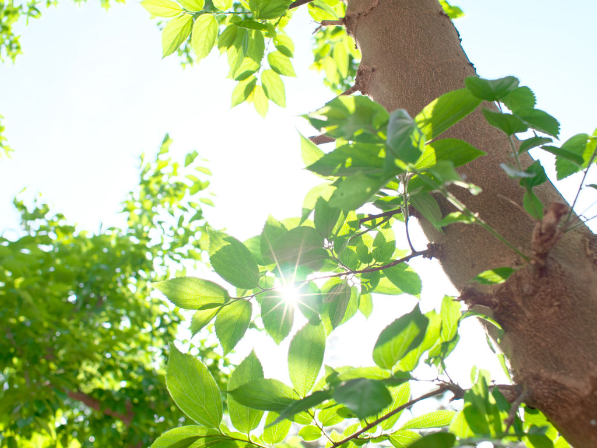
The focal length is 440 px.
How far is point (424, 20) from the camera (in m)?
0.555
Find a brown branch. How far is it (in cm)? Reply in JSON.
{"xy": [98, 406], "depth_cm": 166.3}
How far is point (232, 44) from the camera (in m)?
0.612
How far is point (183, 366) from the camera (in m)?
0.365
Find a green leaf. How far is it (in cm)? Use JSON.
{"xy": [193, 388], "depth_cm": 36.3}
